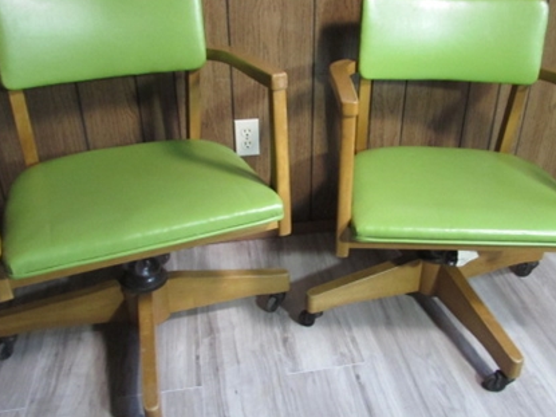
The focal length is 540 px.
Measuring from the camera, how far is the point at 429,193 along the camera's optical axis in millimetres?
1168

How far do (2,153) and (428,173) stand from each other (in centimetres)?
114

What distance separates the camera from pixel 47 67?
3.88 ft

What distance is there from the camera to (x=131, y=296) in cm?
133

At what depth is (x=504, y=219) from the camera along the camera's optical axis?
1.08 meters

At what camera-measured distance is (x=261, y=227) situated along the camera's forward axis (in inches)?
43.5

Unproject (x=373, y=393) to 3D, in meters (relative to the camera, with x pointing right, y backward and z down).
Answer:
(0.22, -1.24, 0.42)

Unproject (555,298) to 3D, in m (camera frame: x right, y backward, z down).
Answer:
(0.79, -1.50, 0.26)

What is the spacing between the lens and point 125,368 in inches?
51.6

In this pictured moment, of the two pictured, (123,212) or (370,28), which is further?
(370,28)

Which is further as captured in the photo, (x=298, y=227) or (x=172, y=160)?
(x=298, y=227)

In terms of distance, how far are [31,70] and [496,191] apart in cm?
105

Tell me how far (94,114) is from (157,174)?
44 centimetres

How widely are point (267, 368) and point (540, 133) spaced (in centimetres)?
114

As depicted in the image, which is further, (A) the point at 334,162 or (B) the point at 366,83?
(A) the point at 334,162

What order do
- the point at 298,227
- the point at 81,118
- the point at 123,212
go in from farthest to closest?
the point at 298,227 > the point at 81,118 > the point at 123,212

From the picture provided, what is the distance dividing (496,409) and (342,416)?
0.35m

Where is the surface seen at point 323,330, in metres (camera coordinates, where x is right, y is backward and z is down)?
(0.12, -1.41, 0.32)

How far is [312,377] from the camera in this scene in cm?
128

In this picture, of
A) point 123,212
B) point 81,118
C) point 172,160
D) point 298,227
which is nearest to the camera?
point 123,212

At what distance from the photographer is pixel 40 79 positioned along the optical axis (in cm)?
119

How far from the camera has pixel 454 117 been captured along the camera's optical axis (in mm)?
1627

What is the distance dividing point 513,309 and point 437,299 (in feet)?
0.69
